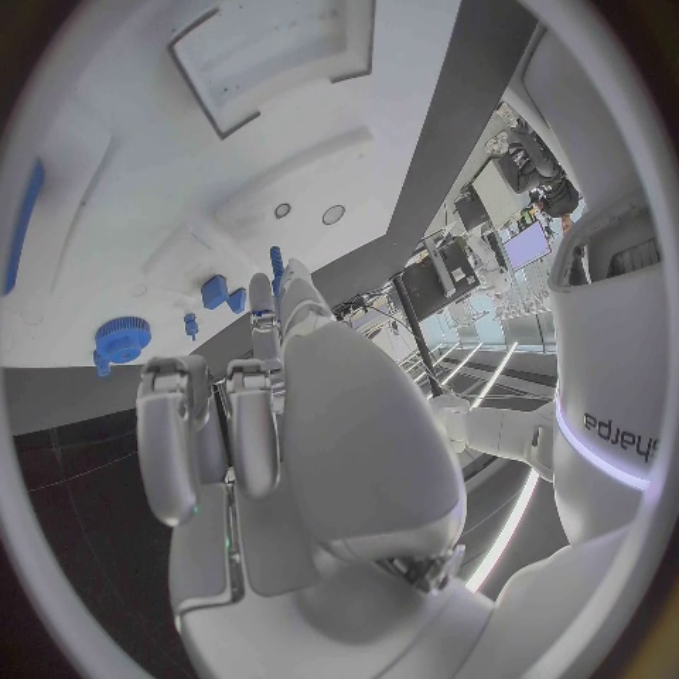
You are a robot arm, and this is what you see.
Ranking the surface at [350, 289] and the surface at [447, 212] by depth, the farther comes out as the surface at [447, 212].
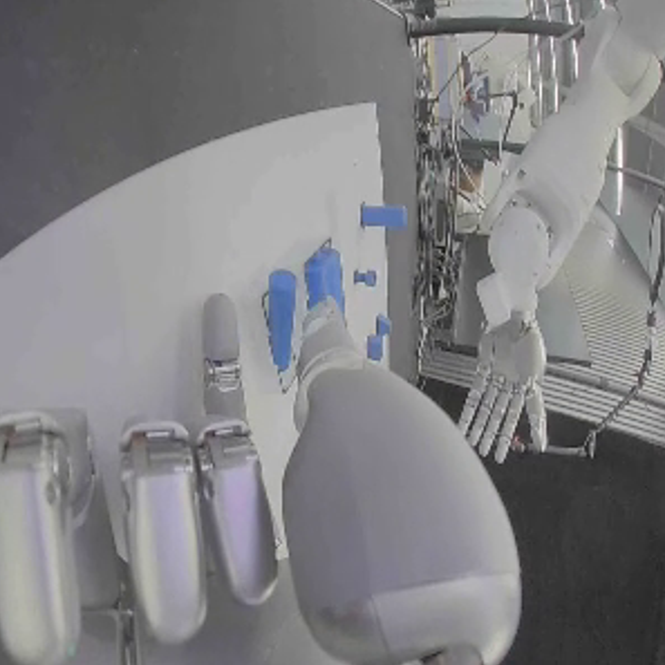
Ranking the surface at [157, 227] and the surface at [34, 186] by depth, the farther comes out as the surface at [157, 227].
